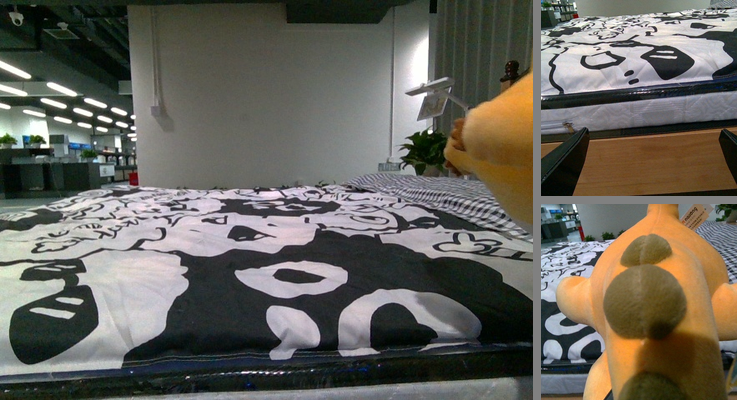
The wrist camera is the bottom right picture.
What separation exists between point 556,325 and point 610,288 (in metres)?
0.360

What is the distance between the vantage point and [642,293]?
5.9 centimetres

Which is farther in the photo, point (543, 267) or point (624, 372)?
point (543, 267)

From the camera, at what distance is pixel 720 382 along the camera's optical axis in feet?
0.211

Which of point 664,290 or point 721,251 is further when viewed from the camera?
point 721,251

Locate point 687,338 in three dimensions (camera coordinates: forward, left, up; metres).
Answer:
(0.062, -0.019, -0.014)

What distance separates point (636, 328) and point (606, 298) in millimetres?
17

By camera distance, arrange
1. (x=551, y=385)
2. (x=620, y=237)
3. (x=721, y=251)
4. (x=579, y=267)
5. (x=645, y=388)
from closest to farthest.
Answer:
(x=645, y=388) → (x=620, y=237) → (x=551, y=385) → (x=721, y=251) → (x=579, y=267)

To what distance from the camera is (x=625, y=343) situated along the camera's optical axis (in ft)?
0.211

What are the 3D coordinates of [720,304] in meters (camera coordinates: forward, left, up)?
(0.108, -0.054, -0.001)

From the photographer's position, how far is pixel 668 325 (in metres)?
0.061

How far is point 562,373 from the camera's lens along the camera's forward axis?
316 mm

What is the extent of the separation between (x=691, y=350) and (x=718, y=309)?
0.058 meters

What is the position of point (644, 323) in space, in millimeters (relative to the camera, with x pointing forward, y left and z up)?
(59, -2, -8)

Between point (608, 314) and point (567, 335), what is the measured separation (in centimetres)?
31.7

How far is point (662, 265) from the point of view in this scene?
0.228 ft

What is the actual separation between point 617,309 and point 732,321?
8.4 cm

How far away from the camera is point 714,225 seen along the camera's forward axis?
1089 millimetres

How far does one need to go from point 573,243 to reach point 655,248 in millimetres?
1625

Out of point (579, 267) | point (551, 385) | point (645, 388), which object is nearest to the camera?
point (645, 388)

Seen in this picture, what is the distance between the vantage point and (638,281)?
0.061 m

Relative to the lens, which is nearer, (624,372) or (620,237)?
(624,372)

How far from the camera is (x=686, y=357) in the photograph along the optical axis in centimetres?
6.1
